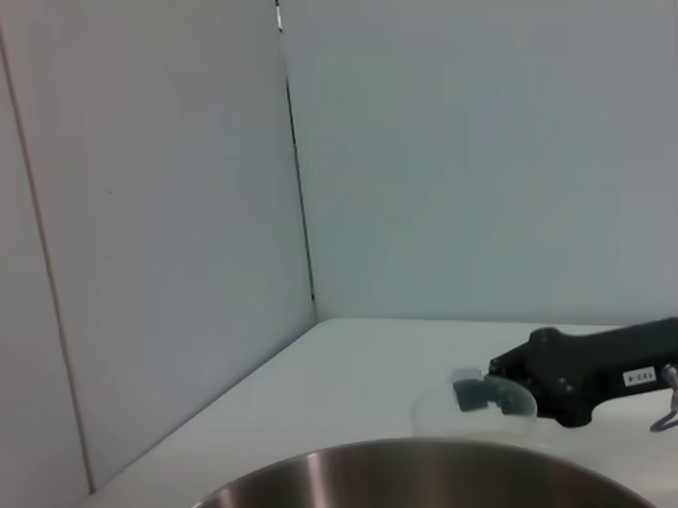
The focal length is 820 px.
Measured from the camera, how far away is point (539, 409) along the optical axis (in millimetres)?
500

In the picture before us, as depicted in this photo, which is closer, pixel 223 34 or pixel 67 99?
pixel 67 99

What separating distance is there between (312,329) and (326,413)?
230mm

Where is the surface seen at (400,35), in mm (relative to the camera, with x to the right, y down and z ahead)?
(61, -217, 815)

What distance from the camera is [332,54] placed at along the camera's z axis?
2.785 ft

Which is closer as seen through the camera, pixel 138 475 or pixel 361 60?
pixel 138 475

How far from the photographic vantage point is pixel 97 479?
1.932ft

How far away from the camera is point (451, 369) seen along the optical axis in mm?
742

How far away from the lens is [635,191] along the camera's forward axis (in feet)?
2.524

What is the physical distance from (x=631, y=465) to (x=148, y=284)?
375 millimetres

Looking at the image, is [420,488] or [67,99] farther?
[67,99]

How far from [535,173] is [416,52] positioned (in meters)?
0.165

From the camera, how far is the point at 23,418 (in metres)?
0.526

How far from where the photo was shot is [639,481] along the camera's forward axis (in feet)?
1.728

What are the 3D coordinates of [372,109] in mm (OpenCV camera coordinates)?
(35, -150, 848)

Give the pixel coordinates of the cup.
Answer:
(458, 402)

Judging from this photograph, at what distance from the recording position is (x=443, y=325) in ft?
2.836

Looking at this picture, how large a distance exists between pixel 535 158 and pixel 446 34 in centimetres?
14.7
